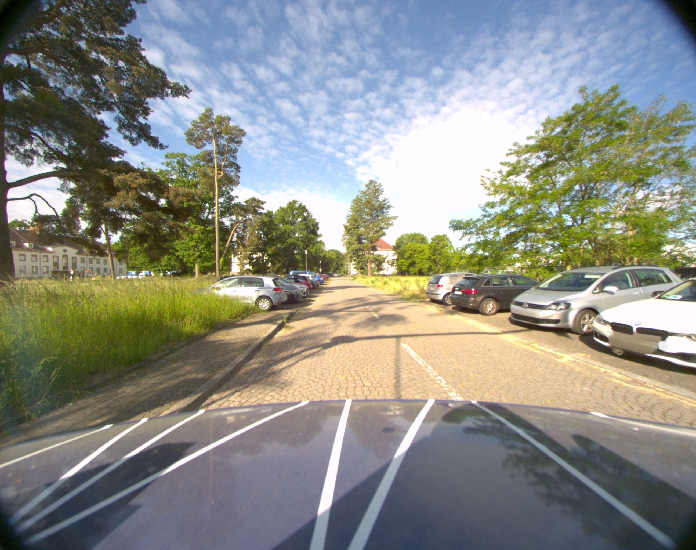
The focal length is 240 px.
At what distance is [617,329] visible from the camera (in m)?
4.21

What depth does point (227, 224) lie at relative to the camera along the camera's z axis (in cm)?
6066

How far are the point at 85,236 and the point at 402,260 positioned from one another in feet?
239

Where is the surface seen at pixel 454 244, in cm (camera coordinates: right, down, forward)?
(2744, -872, 6391)

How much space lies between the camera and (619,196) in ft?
42.1

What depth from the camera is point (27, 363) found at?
9.27 ft

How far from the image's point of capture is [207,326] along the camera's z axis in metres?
6.20

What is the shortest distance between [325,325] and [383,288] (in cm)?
1542

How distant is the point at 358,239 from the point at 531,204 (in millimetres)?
62900

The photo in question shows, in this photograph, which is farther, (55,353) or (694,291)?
(694,291)

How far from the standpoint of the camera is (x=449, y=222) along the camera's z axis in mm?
15059

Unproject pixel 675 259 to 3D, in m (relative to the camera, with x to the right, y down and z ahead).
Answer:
(18.25, -1.03, 13.66)

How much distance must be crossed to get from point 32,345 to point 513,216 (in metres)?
16.2

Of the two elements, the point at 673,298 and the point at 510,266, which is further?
the point at 510,266

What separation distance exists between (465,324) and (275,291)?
284 inches

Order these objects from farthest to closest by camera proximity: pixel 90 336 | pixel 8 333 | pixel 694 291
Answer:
pixel 694 291, pixel 90 336, pixel 8 333

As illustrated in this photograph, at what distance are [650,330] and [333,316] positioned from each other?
7748 mm

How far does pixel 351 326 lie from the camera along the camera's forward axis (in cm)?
739

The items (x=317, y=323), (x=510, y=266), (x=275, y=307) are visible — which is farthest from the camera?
(x=510, y=266)

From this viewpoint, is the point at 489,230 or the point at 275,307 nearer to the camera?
the point at 275,307

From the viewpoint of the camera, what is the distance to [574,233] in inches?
443

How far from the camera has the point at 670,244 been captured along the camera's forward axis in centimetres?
1221

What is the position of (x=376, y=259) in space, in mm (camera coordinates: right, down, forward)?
(7966, -5357, 73253)
